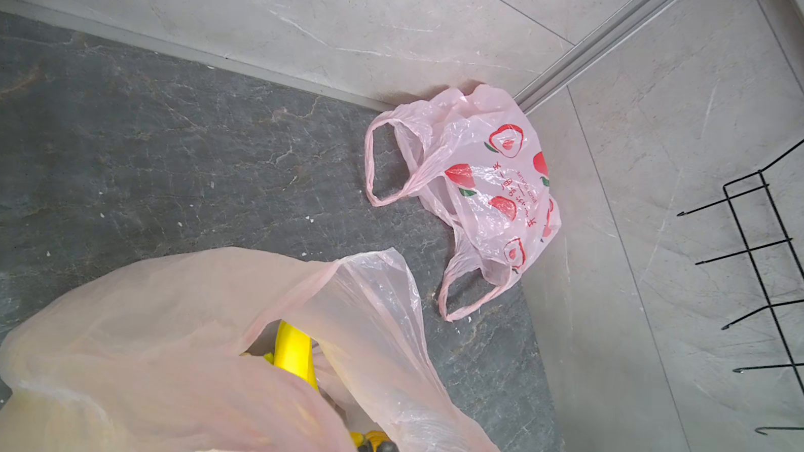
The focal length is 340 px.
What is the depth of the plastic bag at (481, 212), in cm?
58.6
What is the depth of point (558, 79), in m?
0.685
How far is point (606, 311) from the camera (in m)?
0.655
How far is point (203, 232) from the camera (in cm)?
41.2
